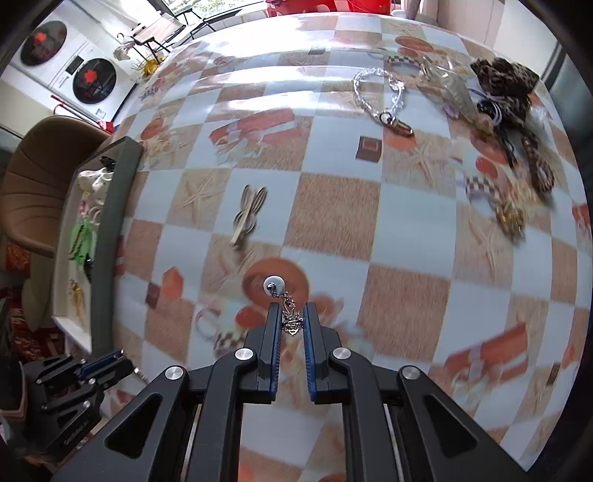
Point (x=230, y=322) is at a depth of 6.8 in.
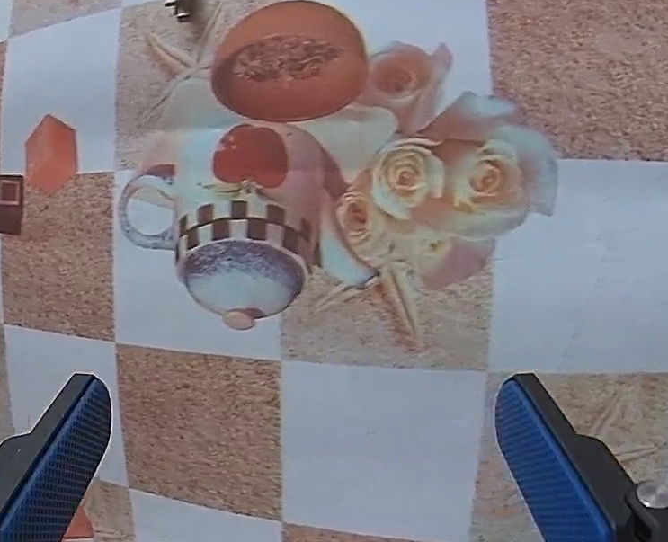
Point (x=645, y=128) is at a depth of 5.6 in.
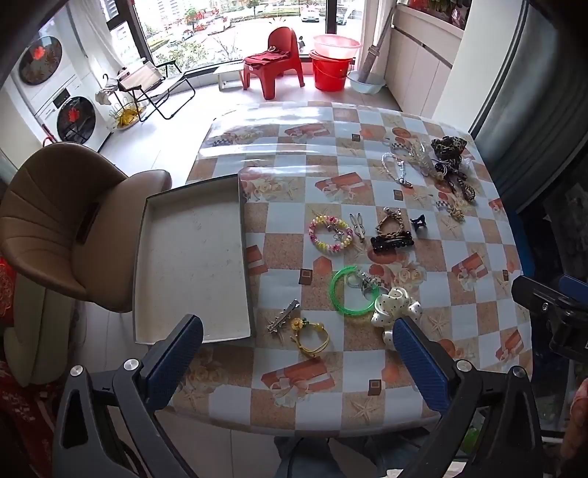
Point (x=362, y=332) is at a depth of 11.9 in.
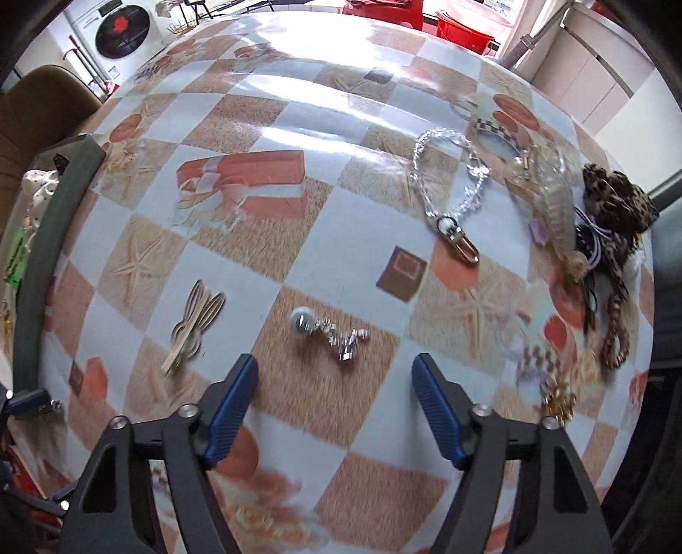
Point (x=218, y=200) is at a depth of 5.6 in.
